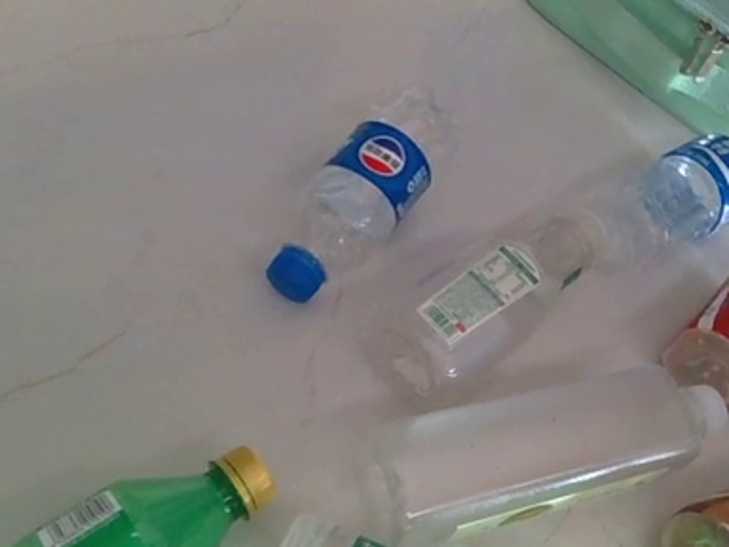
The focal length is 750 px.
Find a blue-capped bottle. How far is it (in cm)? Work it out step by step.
Pixel: (380, 173)
Edges: (324, 166), (393, 229)
Size in pixels = √((393 - 324)² + (229 - 166)²) = 93 px
True size ≈ 5.3 cm
Depth = focal length · true size / size in pixels = 750 · 5.3 / 93 = 42.7 cm
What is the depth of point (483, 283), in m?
0.400
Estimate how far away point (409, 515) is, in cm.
33.5
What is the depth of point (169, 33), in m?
0.525
